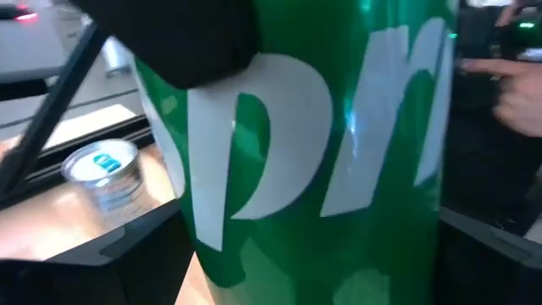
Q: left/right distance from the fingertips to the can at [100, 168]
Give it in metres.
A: Left by 0.144 m
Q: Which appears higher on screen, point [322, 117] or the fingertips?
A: Point [322, 117]
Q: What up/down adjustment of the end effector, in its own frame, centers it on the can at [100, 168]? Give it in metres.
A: Down by 0.026 m
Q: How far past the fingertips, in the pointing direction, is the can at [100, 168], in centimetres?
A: 9.7 cm
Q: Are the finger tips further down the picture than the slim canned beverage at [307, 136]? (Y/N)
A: Y
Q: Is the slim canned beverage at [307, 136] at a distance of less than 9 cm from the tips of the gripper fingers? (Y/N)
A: Y
